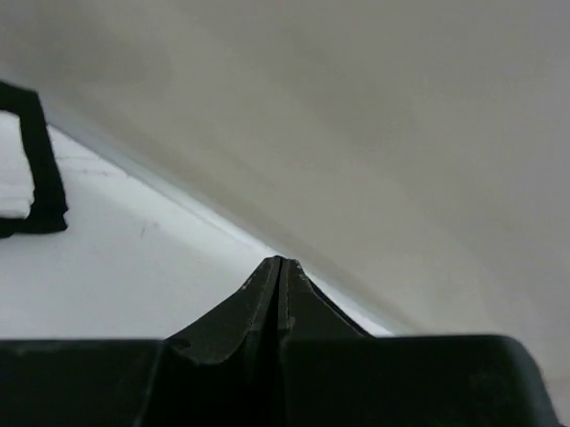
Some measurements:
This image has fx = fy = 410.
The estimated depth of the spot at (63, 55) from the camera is 44.3 cm.
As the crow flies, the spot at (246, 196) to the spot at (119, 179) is 16.2 cm.
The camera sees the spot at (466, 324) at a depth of 71.8 cm.
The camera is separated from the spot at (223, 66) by 41.6 cm.
